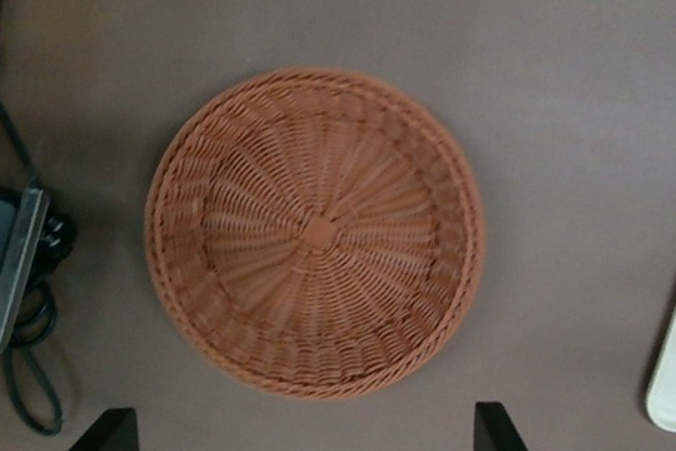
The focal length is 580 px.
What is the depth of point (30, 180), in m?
0.53
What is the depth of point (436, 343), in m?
0.52
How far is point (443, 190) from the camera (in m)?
0.51
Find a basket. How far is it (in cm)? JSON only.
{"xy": [316, 233], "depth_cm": 54.2}
